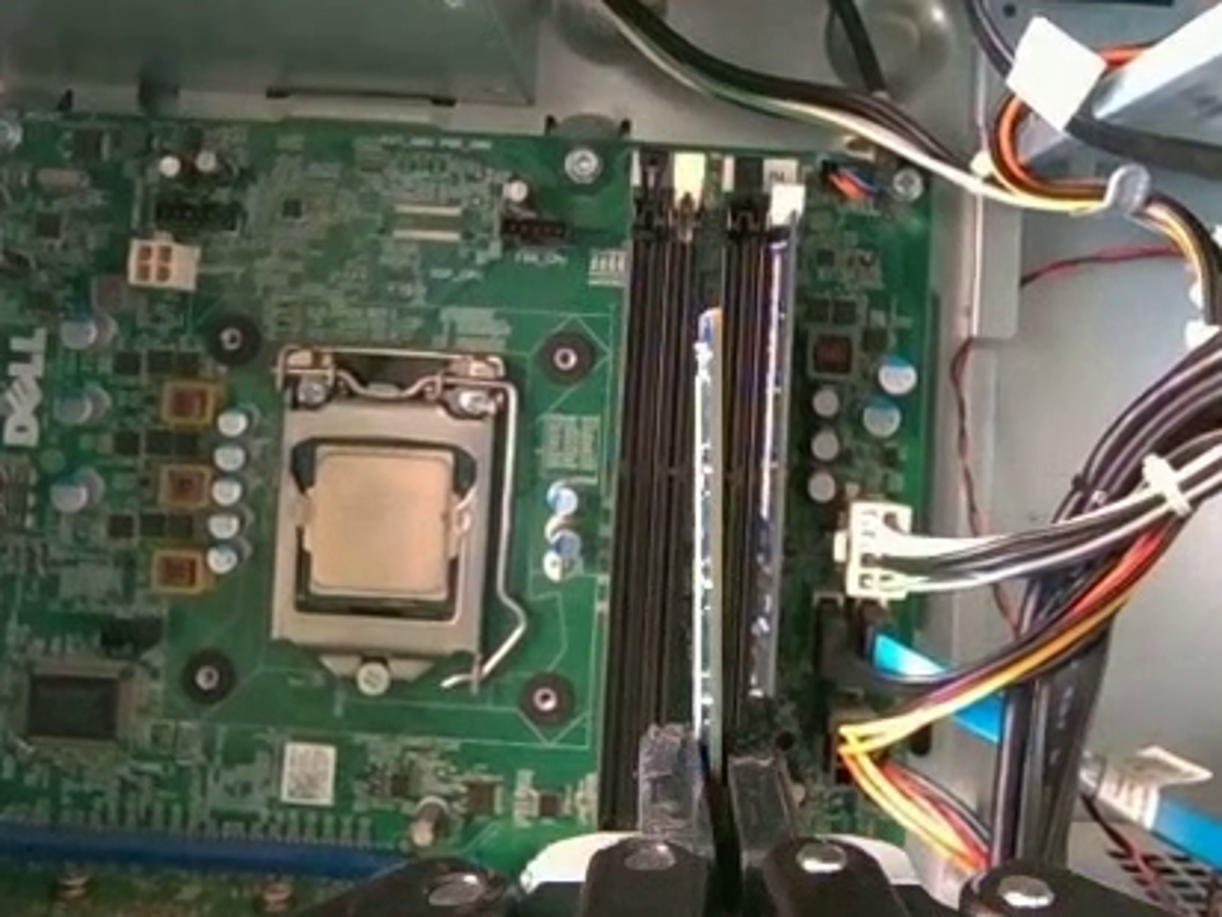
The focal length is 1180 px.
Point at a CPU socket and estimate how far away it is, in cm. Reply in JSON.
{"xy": [397, 436], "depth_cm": 25.8}
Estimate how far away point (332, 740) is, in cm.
25.9
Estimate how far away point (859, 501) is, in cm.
25.8
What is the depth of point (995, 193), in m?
0.252
